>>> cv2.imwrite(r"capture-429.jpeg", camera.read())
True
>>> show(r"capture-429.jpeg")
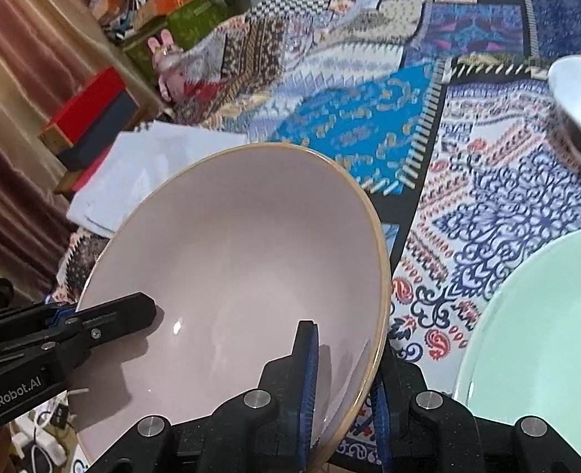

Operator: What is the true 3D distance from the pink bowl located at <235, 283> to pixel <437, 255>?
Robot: 11.8 cm
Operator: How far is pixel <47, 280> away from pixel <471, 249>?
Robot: 172.8 cm
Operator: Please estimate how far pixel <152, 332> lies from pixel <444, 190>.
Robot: 20.7 cm
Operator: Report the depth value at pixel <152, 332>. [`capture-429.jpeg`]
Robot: 17.4 cm
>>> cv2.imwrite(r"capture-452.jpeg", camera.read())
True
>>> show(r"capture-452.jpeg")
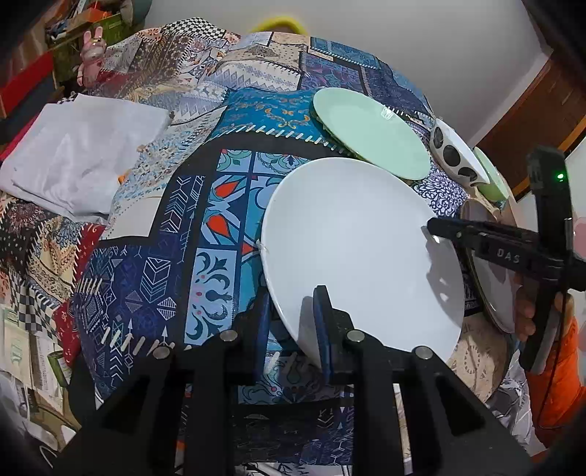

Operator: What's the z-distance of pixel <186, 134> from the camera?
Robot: 26.3 cm
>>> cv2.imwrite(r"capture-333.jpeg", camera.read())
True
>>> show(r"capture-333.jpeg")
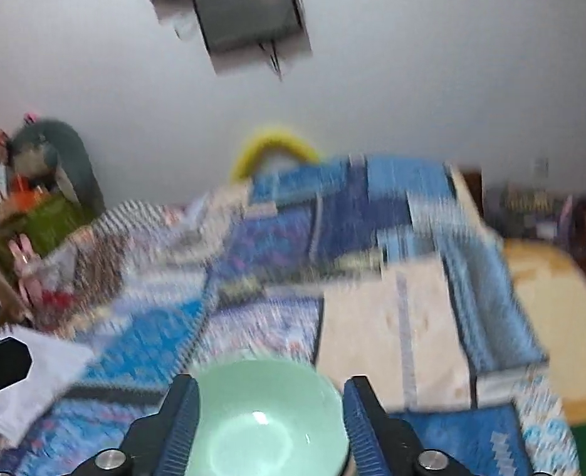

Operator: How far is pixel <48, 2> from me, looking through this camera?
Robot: 135.2 cm
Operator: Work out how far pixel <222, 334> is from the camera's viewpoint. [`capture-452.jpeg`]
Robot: 7.6 cm
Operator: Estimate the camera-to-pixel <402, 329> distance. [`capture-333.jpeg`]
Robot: 43.4 cm
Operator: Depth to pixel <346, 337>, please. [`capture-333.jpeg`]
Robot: 43.9 cm
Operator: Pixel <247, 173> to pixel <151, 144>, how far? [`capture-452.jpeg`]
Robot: 19.8 cm
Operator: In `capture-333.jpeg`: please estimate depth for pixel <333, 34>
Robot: 142.8 cm
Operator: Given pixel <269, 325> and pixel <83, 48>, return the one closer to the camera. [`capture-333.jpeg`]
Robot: Pixel <269, 325>
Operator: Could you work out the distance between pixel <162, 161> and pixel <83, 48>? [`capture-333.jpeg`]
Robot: 70.6 cm
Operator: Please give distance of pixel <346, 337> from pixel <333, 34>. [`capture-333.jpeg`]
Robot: 138.0 cm
